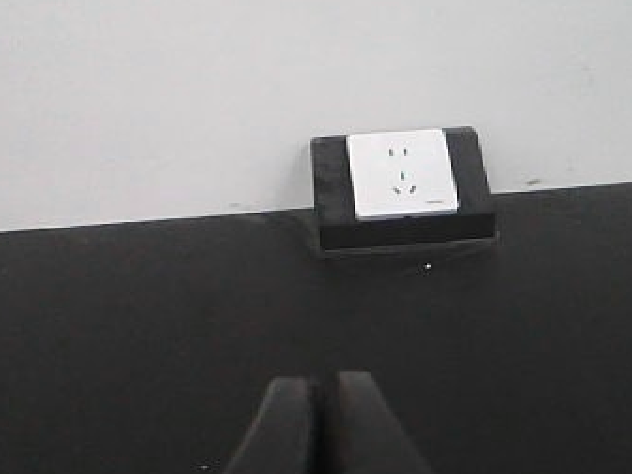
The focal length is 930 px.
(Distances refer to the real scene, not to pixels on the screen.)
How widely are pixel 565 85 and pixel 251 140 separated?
10.93 inches

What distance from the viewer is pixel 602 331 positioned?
62.6 cm

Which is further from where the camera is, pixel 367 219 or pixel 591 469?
pixel 367 219

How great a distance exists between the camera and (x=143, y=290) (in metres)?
0.72

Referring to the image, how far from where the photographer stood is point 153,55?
0.77 m

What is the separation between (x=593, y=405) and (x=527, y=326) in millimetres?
94

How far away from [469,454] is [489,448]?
0.041 feet

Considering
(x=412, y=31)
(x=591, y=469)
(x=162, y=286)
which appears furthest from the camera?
(x=412, y=31)

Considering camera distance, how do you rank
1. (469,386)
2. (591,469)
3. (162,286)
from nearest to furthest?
(591,469), (469,386), (162,286)

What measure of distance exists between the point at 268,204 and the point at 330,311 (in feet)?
0.62

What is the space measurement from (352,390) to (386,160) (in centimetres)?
66.8

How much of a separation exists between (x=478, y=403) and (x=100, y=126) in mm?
413

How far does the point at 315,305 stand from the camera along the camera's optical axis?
2.235ft

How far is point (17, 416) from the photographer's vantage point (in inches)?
22.94

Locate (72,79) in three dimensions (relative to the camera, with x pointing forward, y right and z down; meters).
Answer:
(0.774, -0.205, -0.132)

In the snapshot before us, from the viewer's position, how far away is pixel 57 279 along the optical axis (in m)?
0.74

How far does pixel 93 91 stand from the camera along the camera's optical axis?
77.9 cm

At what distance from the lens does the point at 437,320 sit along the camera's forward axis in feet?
2.14

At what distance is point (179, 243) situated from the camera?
31.03 inches

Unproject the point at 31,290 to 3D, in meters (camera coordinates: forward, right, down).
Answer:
(0.727, -0.223, 0.042)

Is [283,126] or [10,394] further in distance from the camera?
[283,126]

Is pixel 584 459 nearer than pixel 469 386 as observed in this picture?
Yes

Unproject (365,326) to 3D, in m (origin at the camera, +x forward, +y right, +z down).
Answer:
(0.653, 0.035, 0.063)
